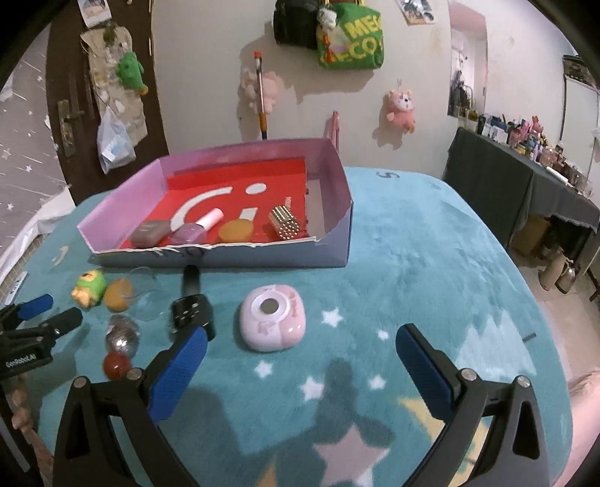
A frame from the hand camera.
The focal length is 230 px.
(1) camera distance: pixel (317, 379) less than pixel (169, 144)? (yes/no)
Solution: yes
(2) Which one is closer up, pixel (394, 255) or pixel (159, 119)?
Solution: pixel (394, 255)
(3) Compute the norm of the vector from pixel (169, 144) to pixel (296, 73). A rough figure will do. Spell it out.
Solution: ninety centimetres
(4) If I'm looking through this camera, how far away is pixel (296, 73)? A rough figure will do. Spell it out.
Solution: ninety-one centimetres
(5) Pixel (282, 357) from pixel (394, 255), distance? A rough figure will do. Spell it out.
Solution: fifteen centimetres
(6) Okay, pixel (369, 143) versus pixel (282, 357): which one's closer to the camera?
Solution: pixel (282, 357)
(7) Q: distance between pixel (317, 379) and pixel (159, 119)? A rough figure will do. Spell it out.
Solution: one hundred fifty-eight centimetres
